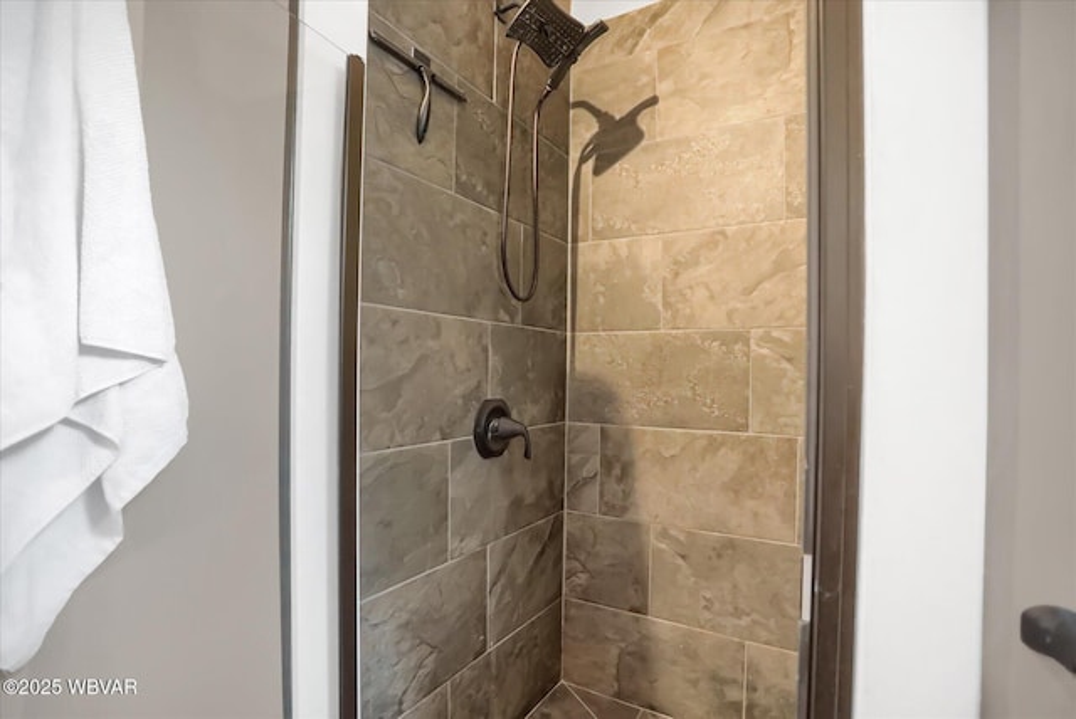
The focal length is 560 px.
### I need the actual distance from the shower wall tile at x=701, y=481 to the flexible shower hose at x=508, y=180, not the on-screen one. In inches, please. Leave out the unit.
39

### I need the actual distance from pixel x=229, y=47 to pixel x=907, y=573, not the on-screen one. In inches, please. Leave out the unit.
50

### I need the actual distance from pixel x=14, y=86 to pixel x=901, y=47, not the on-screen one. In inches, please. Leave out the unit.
45

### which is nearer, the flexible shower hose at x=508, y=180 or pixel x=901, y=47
pixel x=901, y=47

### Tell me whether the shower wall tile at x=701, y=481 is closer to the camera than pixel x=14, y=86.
nope

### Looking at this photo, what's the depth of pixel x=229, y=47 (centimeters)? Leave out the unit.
96

